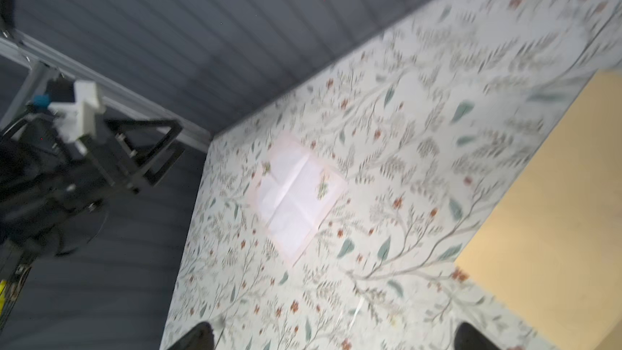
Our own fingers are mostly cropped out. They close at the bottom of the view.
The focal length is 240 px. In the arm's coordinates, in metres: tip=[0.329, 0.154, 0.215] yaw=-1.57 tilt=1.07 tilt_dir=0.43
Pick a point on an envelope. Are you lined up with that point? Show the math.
Envelope: at (563, 210)
Where the gripper would land if lowered vertically: (456, 327)
Error right in the image ≈ 0.110 m
Error up in the image ≈ 0.088 m
Image right, in the arm's axes = (cos(yaw), sin(yaw)) = (cos(-1.57), sin(-1.57)) = (0.001, -1.000)
Image up, in the arm's axes = (-sin(yaw), cos(yaw)) = (1.000, 0.001)
Move = error right * image right + error up * image up = 0.110 * (0.001, -1.000) + 0.088 * (1.000, 0.001) = (0.088, -0.110) m
Target = tip + move = (0.329, 0.154) + (0.088, -0.110) = (0.417, 0.044) m
Distance to move = sqrt(0.088^2 + (-0.110)^2) = 0.141 m
Lined up (within 0.02 m)? 0.141 >= 0.02, so no
